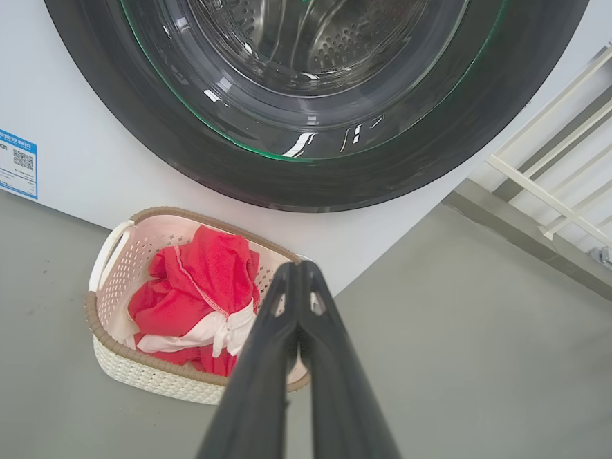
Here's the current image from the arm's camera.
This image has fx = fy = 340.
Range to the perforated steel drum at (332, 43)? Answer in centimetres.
37.5
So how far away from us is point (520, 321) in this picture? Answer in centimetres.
110.7
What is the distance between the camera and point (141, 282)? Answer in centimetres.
47.7
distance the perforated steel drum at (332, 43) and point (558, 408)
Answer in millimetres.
1099
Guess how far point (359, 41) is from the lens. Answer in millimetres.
370
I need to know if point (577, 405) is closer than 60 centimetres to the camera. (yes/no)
no
